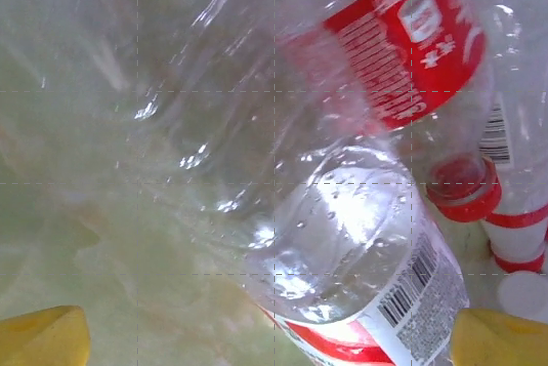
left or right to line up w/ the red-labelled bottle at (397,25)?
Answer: right
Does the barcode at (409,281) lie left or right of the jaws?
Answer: right
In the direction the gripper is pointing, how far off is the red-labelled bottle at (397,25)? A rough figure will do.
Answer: approximately 0.05 m
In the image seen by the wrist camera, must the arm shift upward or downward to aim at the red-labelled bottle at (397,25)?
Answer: up
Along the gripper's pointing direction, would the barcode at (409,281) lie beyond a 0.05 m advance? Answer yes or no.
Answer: no
